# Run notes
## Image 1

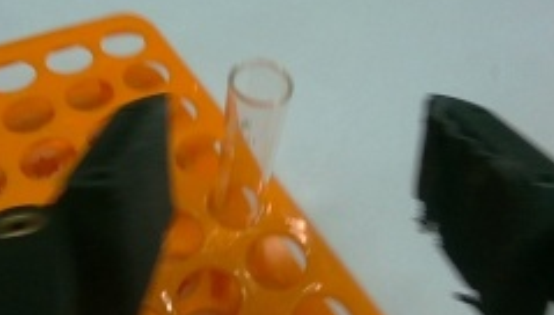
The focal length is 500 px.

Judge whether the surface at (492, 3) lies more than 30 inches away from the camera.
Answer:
nope
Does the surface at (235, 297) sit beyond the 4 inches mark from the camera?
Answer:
yep
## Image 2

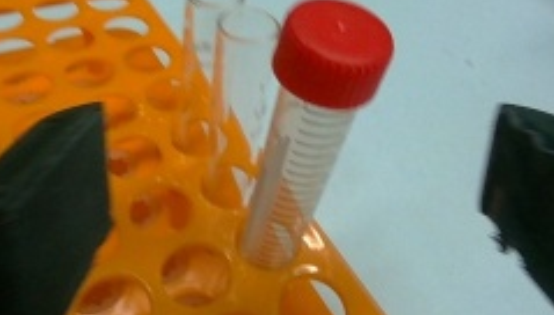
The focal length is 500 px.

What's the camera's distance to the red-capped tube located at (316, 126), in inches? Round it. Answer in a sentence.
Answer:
That's 4 inches.
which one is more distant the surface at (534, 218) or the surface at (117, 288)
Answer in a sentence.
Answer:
My answer is the surface at (117, 288).
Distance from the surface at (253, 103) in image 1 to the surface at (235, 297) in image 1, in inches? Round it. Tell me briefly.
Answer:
Around 2 inches.
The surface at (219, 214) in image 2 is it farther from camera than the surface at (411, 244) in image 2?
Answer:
nope
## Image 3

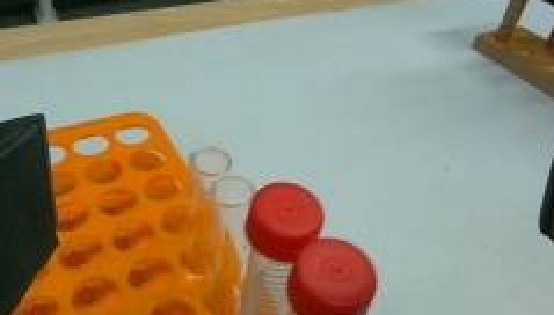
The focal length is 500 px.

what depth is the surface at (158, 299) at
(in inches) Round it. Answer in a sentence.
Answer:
It's 8 inches away.
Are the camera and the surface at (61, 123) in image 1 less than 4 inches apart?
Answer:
nope
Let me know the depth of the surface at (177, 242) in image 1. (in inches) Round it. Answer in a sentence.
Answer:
The depth is 6 inches.
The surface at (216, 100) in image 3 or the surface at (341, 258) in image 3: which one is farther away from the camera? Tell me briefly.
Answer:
The surface at (216, 100) in image 3, I'd say.
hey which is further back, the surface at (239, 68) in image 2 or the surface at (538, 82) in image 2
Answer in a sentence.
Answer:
That would be the surface at (538, 82) in image 2.
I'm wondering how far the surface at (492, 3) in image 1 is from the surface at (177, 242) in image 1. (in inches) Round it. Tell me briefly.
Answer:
Around 12 inches, point to point.
